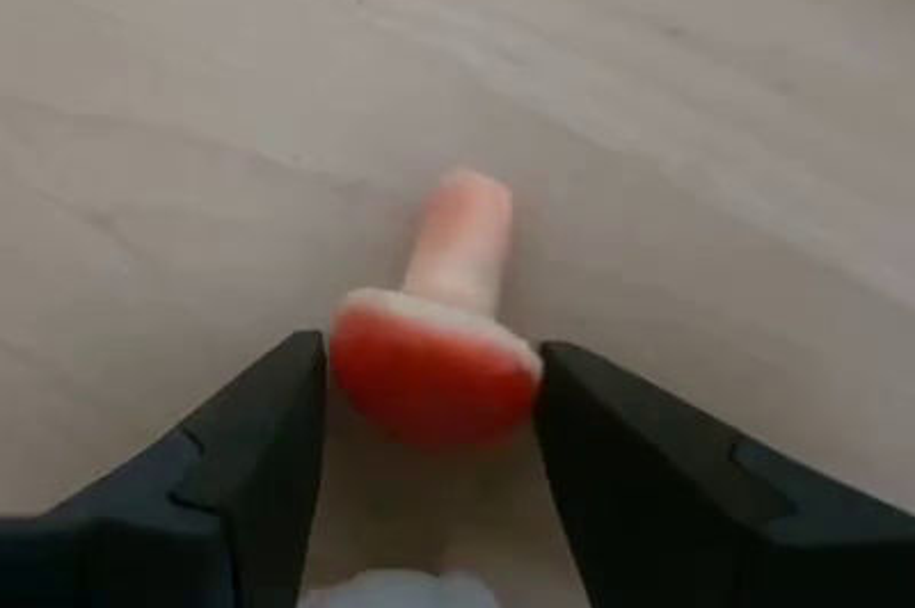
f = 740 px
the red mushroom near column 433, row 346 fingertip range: 1.7 centimeters
